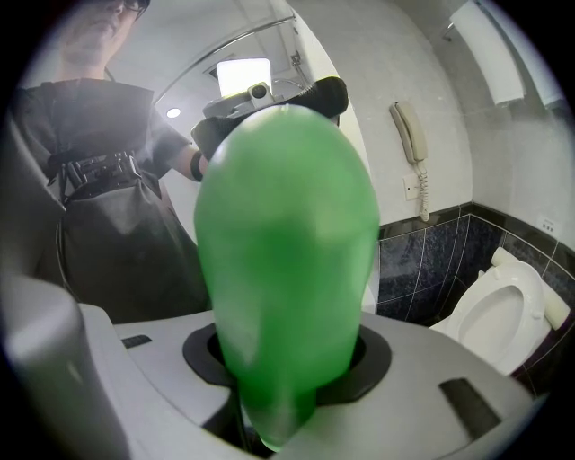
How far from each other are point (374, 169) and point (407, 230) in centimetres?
29.2

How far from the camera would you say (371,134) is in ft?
1.183

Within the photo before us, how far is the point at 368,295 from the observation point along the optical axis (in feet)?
2.268

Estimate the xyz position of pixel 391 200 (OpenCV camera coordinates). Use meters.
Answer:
(0.386, -0.123, 0.432)

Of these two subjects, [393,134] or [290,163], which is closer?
[290,163]

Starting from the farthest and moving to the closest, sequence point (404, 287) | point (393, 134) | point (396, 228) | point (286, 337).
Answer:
point (404, 287)
point (396, 228)
point (393, 134)
point (286, 337)

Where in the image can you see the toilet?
(499, 314)

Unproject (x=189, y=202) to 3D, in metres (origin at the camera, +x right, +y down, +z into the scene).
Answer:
(-1.038, -0.321, 1.211)

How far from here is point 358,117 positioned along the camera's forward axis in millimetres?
345

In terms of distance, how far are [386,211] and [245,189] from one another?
1.865 ft

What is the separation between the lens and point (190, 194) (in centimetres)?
118.3

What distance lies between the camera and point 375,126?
1.134 ft

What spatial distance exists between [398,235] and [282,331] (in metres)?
0.630

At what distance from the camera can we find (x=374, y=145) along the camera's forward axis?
0.374 m

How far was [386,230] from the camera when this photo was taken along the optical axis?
47.7 centimetres

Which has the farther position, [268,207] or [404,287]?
[404,287]

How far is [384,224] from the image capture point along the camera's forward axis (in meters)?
0.472

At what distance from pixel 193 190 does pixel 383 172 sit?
1518 mm
